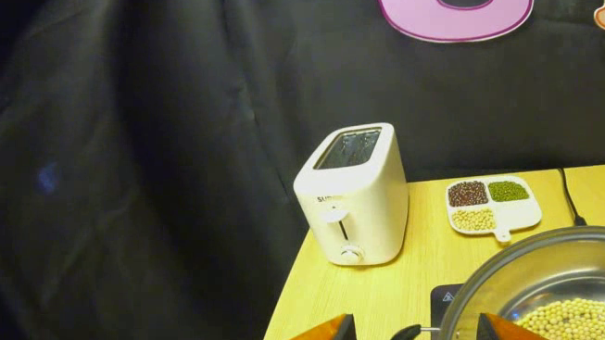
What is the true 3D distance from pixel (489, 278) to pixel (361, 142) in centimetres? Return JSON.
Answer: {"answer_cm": 32.3}
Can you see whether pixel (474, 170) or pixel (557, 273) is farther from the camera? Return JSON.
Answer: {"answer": "pixel (474, 170)"}
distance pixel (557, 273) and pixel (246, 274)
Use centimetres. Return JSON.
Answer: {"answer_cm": 62.3}
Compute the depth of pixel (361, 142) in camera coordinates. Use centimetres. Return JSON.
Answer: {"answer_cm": 45.3}
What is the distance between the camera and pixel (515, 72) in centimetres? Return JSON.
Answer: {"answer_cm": 37.7}
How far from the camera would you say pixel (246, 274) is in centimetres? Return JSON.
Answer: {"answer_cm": 65.2}
